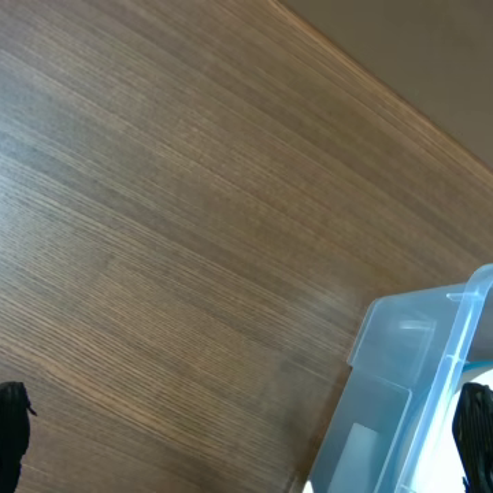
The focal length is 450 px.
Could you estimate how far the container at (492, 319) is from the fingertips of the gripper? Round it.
31 cm.
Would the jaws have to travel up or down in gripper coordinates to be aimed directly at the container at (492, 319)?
Down.
